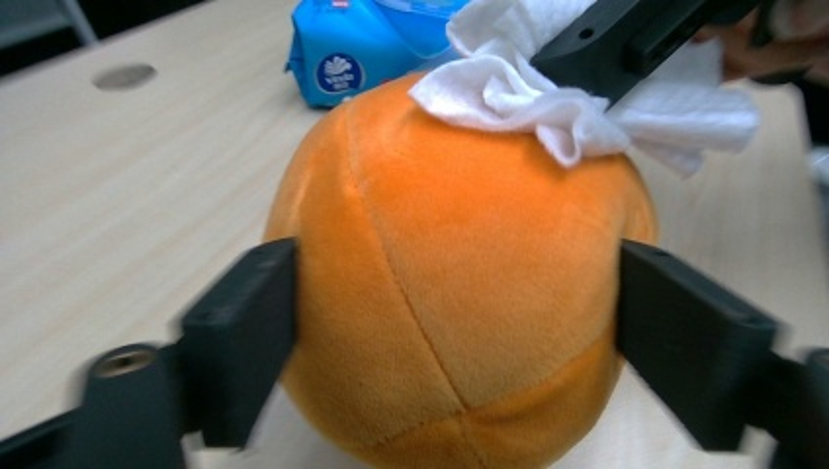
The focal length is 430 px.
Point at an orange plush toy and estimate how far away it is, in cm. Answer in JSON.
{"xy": [452, 368], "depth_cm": 7.4}
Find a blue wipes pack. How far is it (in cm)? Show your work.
Pixel: (364, 40)
Edge pixels: (290, 53), (450, 53)
Size in the image = 450 - 290 = 160 px
Real size ≈ 11.3 cm
Depth = focal length · real size / size in the image = 430 · 11.3 / 160 = 30.4 cm
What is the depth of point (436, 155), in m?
0.093
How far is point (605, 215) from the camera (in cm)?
8.9
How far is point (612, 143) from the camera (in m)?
0.097
